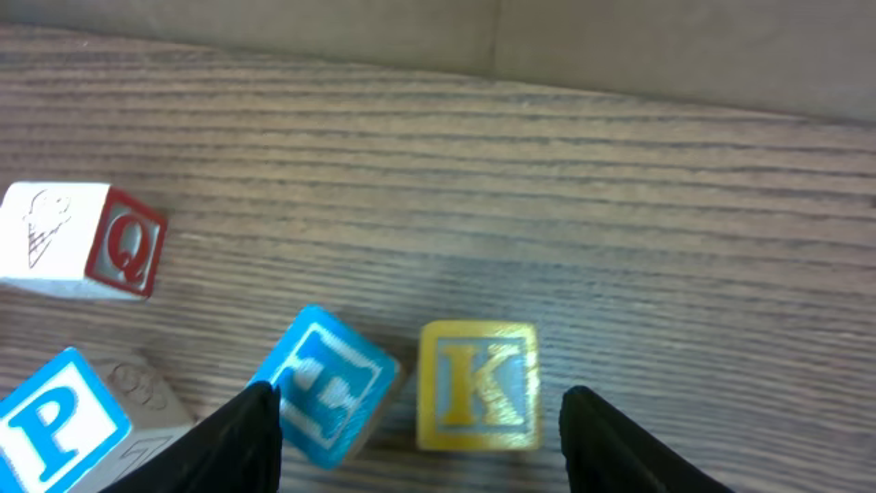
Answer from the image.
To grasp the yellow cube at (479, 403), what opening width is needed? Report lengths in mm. The estimated width of the yellow cube at (479, 403) is 30 millimetres.
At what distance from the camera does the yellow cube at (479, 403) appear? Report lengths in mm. Relative to the camera, the yellow cube at (479, 403) sits at a depth of 109 millimetres.
